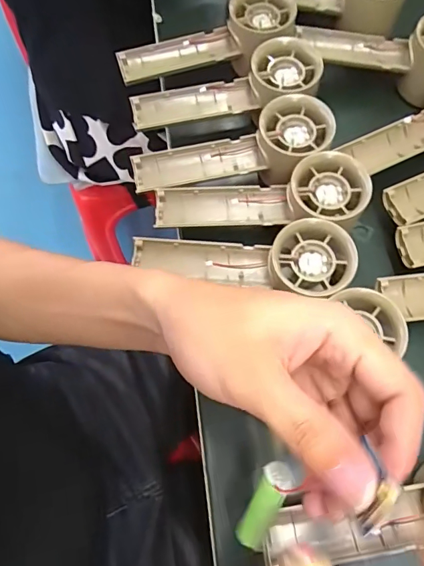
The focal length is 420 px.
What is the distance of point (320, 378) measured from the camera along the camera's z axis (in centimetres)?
19.0

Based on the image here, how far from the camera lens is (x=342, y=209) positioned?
29.8cm

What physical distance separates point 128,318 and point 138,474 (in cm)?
28.0

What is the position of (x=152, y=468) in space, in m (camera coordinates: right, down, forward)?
(-0.058, 0.196, 0.442)

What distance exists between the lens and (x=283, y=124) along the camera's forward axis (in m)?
0.332

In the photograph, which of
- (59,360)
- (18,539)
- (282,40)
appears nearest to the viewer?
(18,539)

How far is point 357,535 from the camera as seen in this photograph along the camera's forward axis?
24.0 cm

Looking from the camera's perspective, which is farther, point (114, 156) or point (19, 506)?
point (114, 156)

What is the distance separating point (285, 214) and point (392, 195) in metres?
0.086

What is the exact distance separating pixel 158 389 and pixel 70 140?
40.3 cm

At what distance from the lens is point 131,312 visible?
0.219m

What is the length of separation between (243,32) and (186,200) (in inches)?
6.48

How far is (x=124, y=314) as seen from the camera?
224mm

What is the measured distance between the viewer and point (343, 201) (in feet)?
0.993

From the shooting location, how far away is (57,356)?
0.526 metres

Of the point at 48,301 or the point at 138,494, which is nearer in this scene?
the point at 48,301

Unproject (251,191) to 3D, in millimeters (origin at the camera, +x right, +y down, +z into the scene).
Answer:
(33, -71, 329)

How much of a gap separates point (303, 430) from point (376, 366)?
40mm

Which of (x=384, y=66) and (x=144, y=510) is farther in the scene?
(x=144, y=510)

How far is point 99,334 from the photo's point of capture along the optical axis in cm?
25.1

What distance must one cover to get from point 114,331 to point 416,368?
0.222 m

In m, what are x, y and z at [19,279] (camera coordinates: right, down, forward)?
(-0.121, -0.001, 0.283)

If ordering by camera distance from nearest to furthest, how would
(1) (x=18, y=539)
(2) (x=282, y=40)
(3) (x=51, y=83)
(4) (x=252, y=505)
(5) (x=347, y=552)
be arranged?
(4) (x=252, y=505), (5) (x=347, y=552), (1) (x=18, y=539), (2) (x=282, y=40), (3) (x=51, y=83)
